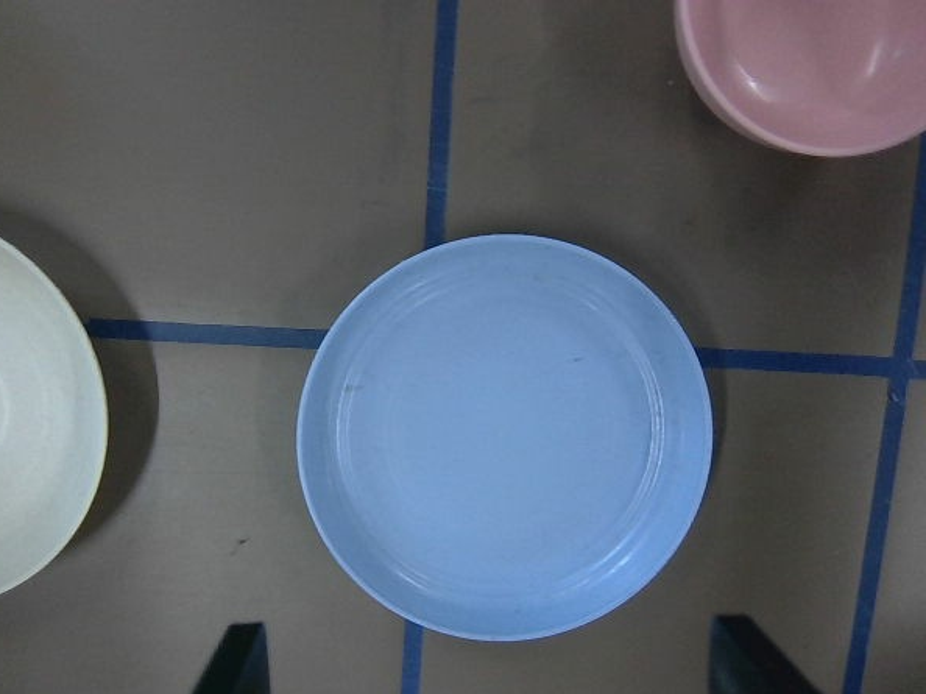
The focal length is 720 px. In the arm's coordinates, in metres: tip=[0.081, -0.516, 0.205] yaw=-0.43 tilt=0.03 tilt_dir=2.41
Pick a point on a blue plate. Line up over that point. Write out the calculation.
Blue plate: at (505, 435)
Spot straight below the gripper: (467, 454)
Offset right in the image ≈ 0.020 m
Offset up in the image ≈ 0.010 m
Image right, in the arm's axes = (cos(yaw), sin(yaw)) = (cos(-0.43), sin(-0.43)) = (0.909, -0.417)
Image up, in the arm's axes = (-sin(yaw), cos(yaw)) = (0.417, 0.909)
Move = offset right × image right + offset up × image up = 0.020 × (0.909, -0.417) + 0.010 × (0.417, 0.909) = (0.022, 0.001) m
Target = tip + move = (0.081, -0.516) + (0.022, 0.001) = (0.103, -0.515) m
Distance to move = √(0.022² + 0.001²) = 0.022 m
Already lined up (within 0.02 m)? 0.022 ≥ 0.02, so no
